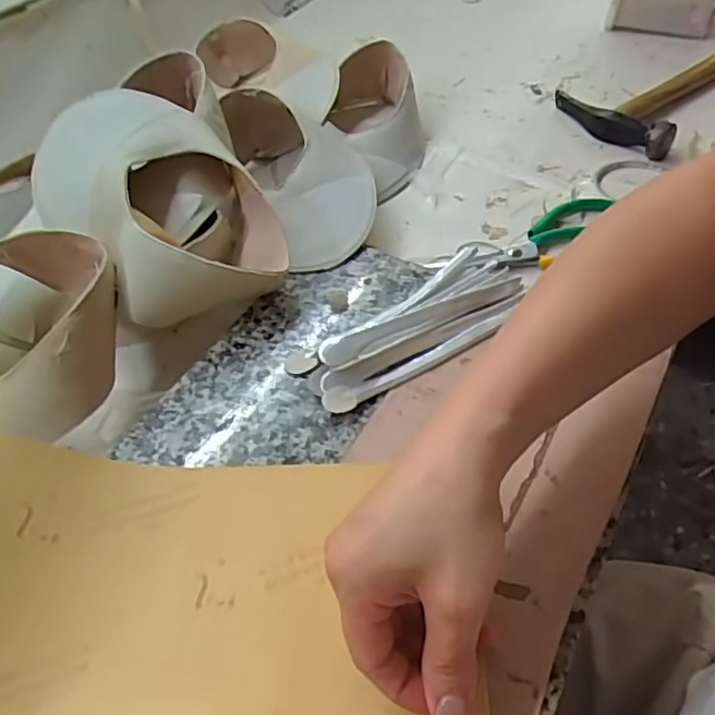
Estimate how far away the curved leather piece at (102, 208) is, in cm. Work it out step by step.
Edges: (72, 105), (250, 297)
Real size ≈ 19.0 cm
Apparent size = √((250 - 72)² + (297 - 105)²) = 262 px
Focal length ≈ 630 px
Distance = focal length × real size / apparent size = 630 × 19.0 / 262 = 45.7 cm
